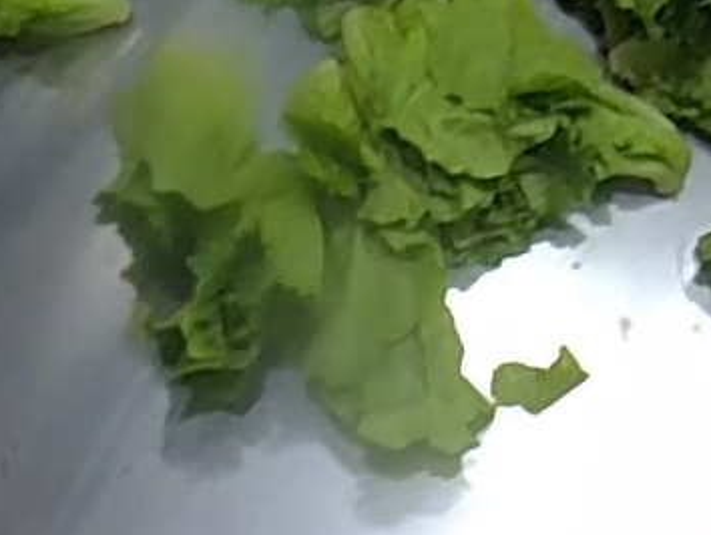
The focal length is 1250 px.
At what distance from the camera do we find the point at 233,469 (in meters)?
0.60

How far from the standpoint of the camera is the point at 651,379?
59.1cm

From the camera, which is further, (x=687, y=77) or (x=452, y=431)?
(x=687, y=77)

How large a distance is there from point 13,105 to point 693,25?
1.185ft

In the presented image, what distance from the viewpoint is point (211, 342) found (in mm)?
548

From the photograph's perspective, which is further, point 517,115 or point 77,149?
point 77,149

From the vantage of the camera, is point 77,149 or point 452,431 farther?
point 77,149

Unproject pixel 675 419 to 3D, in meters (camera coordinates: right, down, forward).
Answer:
(0.151, 0.071, 0.587)

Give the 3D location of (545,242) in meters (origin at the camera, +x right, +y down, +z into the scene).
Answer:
(0.098, -0.013, 0.644)

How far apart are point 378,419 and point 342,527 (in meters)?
0.07

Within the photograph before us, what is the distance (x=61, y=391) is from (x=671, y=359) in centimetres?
29.6

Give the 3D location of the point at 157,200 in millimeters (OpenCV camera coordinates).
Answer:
(-84, -29, 539)

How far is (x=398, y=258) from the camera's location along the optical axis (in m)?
0.56

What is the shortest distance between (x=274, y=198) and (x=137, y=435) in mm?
137

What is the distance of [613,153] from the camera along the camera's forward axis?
1.945ft

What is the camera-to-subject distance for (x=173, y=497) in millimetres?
593

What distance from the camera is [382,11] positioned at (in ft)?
2.08

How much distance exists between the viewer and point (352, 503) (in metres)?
0.59

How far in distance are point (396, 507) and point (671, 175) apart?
21.0 cm

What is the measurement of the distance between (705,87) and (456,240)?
149 millimetres

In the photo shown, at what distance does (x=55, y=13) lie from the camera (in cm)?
66.2
